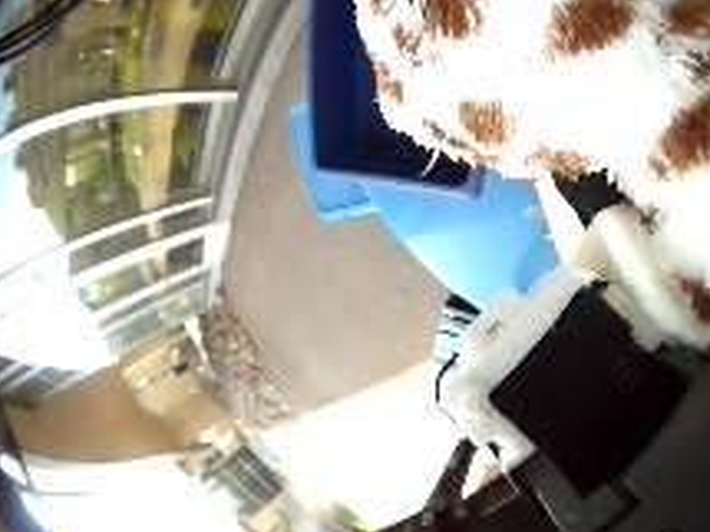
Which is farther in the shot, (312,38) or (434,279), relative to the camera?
(434,279)

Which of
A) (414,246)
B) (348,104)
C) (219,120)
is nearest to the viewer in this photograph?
(348,104)

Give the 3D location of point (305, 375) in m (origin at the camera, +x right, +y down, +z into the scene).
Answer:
(-0.630, 1.349, 3.042)

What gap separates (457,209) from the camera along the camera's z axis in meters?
0.33

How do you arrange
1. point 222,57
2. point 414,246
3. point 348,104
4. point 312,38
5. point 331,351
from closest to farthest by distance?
point 312,38
point 348,104
point 414,246
point 222,57
point 331,351

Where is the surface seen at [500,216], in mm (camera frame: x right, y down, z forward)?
(194, -63, 297)

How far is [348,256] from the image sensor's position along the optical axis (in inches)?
65.63

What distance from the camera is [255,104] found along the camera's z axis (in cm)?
154.0

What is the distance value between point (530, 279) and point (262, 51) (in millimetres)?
1790

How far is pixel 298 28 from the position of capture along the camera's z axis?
1.14m

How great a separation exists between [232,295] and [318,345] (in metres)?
1.92

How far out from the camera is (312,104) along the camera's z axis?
11.68 inches

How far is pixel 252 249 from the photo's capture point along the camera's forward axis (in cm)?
259.0

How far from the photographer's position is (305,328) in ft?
8.17

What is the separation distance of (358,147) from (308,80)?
0.426 ft

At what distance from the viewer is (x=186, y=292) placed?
11.424 ft

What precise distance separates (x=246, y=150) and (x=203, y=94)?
27.18 inches

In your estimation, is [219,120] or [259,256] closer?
[219,120]

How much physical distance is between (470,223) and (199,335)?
6.64 m

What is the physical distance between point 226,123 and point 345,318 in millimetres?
1733

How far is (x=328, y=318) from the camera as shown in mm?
2136

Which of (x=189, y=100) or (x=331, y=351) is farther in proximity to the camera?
(x=331, y=351)

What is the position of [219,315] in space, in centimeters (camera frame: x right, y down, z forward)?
(-240.9, 92.0, 427.5)
